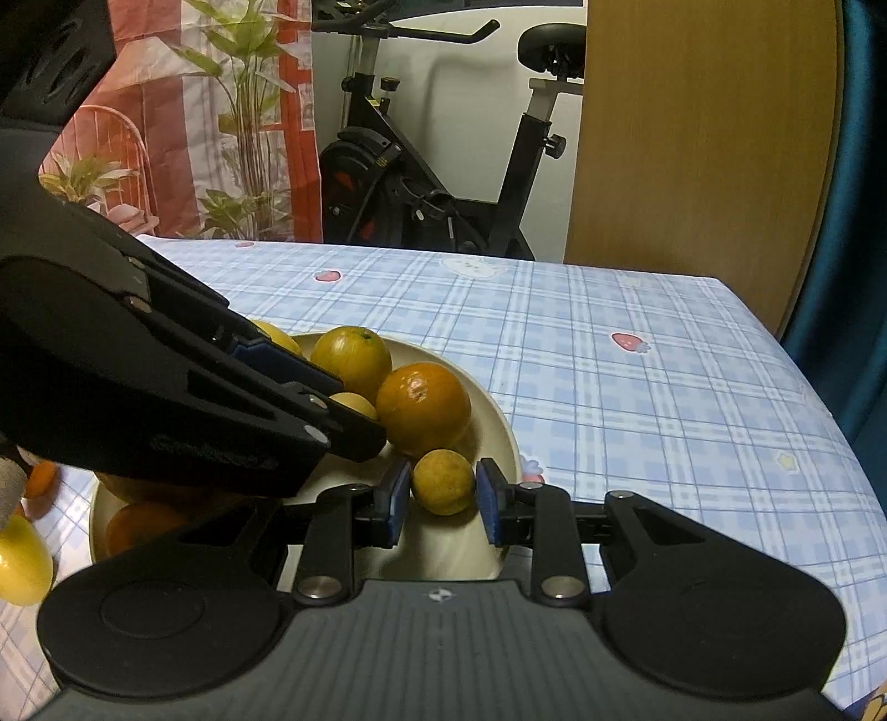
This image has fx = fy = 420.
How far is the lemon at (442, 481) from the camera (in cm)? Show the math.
Physical span ≈ 2.3 cm
Opposite edges: (442, 449), (442, 515)
Span in pixels = 515 − 449 = 66 px
Distance = focal length × physical span ÷ span in pixels = 420 × 2.3 ÷ 66 = 14.6 cm
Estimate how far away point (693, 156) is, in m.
0.345
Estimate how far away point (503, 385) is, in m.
0.241
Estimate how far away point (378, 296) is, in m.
0.338
